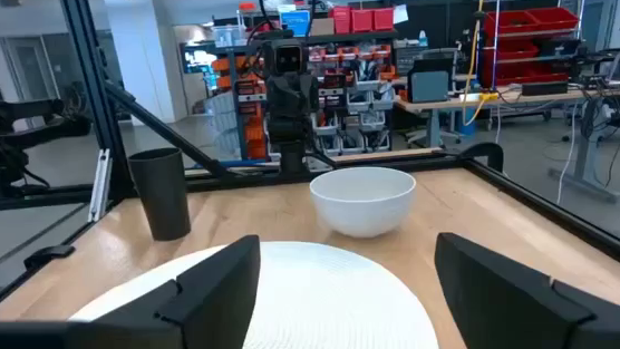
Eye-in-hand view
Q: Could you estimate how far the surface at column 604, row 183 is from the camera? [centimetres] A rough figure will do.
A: 267 cm.
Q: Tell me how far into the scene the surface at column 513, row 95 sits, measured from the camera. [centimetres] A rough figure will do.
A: 230 cm.
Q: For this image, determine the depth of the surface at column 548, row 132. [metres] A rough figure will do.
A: 4.19 m.
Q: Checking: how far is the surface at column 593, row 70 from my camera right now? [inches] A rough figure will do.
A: 112 in.
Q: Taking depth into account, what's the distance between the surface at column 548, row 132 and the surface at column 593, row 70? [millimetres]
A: 1490 mm.
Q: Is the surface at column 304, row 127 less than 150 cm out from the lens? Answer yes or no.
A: Yes.
